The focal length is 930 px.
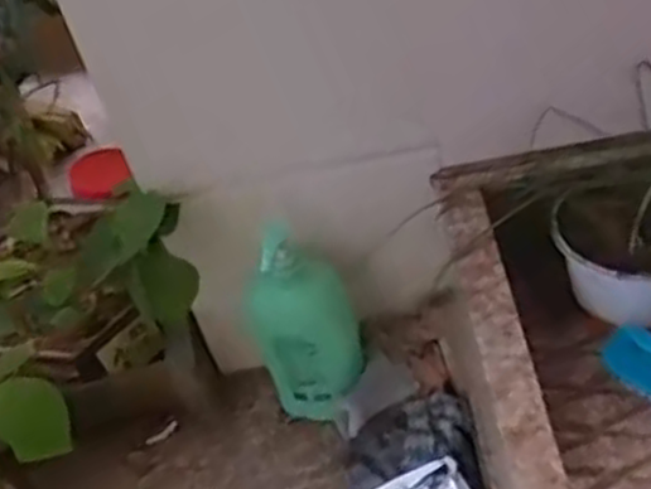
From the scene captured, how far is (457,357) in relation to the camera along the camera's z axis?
38.25 inches

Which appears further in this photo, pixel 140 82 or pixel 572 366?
pixel 140 82

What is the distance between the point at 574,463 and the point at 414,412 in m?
0.218

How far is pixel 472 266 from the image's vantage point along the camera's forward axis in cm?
79.8

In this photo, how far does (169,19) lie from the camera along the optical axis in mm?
1028

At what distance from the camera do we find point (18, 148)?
3.579ft

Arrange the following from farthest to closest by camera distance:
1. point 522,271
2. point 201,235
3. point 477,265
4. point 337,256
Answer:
point 201,235 > point 337,256 > point 522,271 > point 477,265

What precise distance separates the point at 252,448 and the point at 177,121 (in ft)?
1.224

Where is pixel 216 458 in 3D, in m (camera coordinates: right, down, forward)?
(-0.116, 0.229, 1.010)

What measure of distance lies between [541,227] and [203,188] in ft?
1.326

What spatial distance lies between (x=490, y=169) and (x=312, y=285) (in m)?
0.202

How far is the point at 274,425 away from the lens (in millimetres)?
1026

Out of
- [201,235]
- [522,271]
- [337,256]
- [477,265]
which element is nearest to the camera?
[477,265]

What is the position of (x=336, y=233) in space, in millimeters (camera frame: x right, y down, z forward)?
(12, -11, 985)

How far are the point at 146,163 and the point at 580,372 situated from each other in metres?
0.559

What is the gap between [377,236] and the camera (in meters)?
0.951

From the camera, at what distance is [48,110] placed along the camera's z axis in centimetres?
122.5

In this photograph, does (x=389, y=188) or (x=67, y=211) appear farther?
(x=67, y=211)

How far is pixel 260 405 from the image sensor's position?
1.046 m

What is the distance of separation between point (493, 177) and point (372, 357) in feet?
0.807

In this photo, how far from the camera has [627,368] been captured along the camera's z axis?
79.2 cm

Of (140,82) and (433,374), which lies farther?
(140,82)

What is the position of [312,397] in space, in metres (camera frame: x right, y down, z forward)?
(-0.014, 0.161, 0.983)
